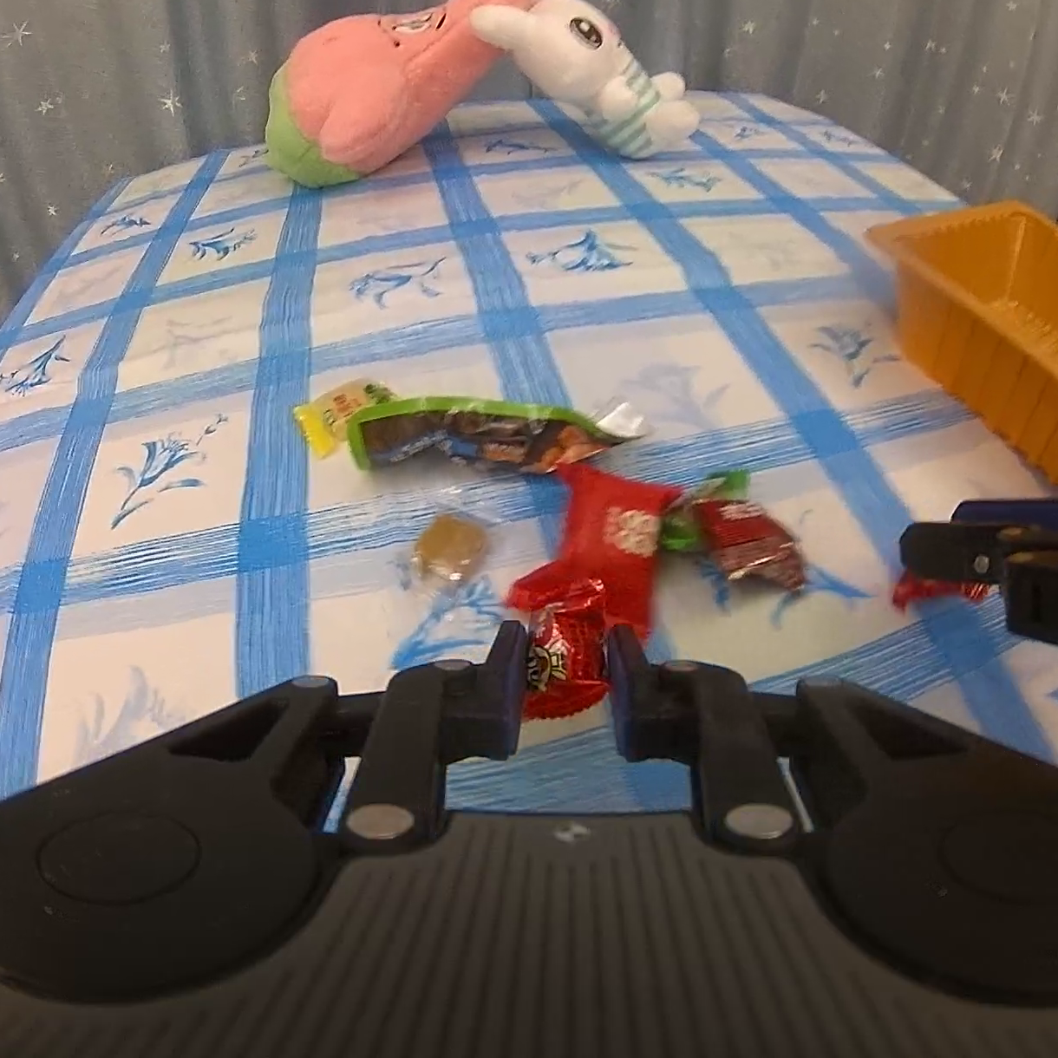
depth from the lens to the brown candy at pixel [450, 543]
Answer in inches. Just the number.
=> 9
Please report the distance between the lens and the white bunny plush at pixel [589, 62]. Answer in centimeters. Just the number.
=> 40
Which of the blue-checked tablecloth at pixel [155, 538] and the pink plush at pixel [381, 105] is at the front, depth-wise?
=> blue-checked tablecloth
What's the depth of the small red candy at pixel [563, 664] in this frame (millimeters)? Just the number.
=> 144
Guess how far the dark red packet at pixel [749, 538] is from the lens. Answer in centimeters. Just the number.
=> 21
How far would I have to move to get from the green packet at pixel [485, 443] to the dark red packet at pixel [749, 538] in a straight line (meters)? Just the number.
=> 0.10
